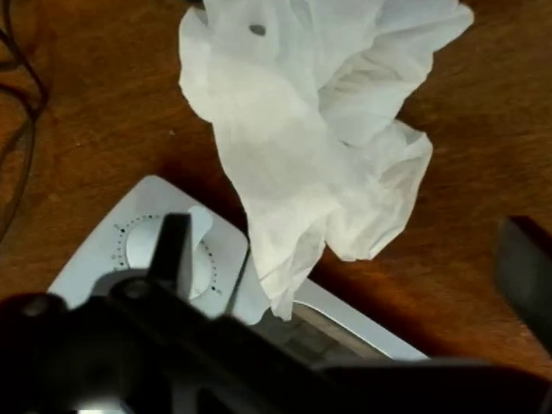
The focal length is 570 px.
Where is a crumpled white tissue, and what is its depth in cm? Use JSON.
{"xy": [308, 93], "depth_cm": 21.5}
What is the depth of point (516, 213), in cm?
25.9
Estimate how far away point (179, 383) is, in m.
0.094
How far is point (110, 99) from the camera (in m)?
0.282
